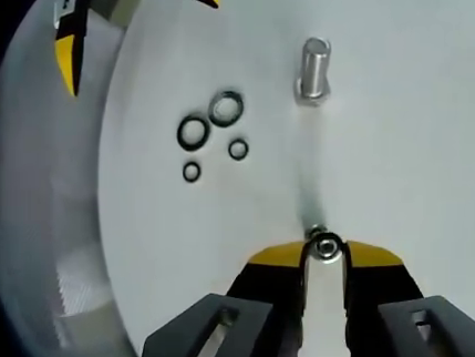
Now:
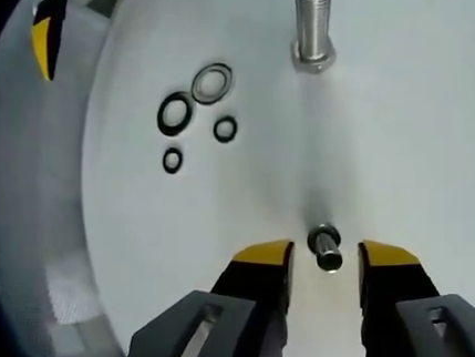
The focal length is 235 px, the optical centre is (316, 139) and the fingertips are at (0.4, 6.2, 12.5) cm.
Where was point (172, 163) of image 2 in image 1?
[191, 174]
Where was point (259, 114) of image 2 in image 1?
[267, 138]
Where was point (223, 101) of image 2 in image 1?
[236, 124]
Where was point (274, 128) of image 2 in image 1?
[278, 150]
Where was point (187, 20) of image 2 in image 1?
[202, 44]
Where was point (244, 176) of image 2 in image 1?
[253, 189]
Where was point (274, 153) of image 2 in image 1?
[278, 171]
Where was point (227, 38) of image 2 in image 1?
[239, 66]
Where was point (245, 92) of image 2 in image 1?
[255, 118]
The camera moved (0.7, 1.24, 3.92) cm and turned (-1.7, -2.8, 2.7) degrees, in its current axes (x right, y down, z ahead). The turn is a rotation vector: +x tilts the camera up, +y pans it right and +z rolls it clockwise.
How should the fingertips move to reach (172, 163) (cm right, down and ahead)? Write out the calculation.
In image 1: (191, 174)
Lens distortion: too large to triangulate
Depth by eye ≈ 14.5 cm
Right of the camera ≈ -10.3 cm
Down from the camera ≈ 1.7 cm
Offset = (right, down, depth) - fingertips = (-10.3, 1.7, 14.5) - (0.4, 6.2, 12.5) = (-10.7, -4.5, 2.0) cm
If I closed now, would that point be between the fingertips? no
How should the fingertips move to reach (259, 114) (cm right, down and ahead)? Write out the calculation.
In image 1: (267, 138)
Lens distortion: small
Corrected for the turn = (267, 138) rotated by (1.7, 2.8, -2.7) degrees = (279, 133)
Shift in x = 279 - 259 = 20 px
Pixels from centre = 279 - 316 = -37 px
Depth = (focal length * move right - pixels from centre * move ahead) / shift = (235 * 0.7 - (-37) * 3.92) / 20 = (164.5 - (-145.04)) / 20 = 309.54 / 20 = 15.5 cm
Right of the camera = (x - centre x) * depth / focal length = (259 - 316) * 15.5 / 235 = -3.8 cm
Down from the camera = (y - centre y) * depth / focal length = (114 - 139) * 15.5 / 235 = -1.6 cm
Offset = (right, down, depth) - fingertips = (-3.8, -1.6, 15.5) - (0.4, 6.2, 12.5) = (-4.2, -7.8, 3.0) cm
If I closed now, would that point be between the fingertips? no
